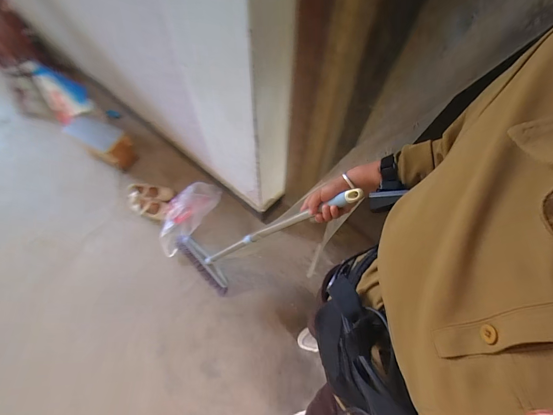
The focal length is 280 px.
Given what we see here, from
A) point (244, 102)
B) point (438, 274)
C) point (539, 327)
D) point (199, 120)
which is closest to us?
point (539, 327)

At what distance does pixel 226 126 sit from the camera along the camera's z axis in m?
0.957

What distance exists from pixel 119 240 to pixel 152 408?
0.754m

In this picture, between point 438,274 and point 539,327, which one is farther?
point 438,274

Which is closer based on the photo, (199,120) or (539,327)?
(539,327)

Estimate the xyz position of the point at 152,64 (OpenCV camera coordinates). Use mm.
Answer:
(-455, -525, 1018)

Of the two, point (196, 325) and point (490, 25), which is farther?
point (196, 325)

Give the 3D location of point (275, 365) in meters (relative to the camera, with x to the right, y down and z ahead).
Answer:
(-0.003, 0.645, 1.135)

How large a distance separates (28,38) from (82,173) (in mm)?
859

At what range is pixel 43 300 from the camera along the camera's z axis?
1.314 meters

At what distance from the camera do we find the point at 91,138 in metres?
1.378

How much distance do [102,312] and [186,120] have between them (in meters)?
0.982

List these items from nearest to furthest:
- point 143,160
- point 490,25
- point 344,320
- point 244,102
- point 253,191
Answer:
point 344,320 → point 490,25 → point 244,102 → point 253,191 → point 143,160

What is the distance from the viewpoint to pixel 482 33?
38.4cm

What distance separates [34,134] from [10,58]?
1.279ft

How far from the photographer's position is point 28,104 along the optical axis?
1.576 m

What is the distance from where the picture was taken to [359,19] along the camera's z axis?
612 millimetres

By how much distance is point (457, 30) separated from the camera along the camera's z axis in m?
0.407

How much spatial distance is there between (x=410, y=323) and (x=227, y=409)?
115.3 cm

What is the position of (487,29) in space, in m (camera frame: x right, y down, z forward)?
(0.286, -0.241, 0.377)

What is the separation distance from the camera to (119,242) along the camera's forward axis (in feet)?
4.564

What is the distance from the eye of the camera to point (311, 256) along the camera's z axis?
137.0 cm

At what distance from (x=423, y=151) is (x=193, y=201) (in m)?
1.095
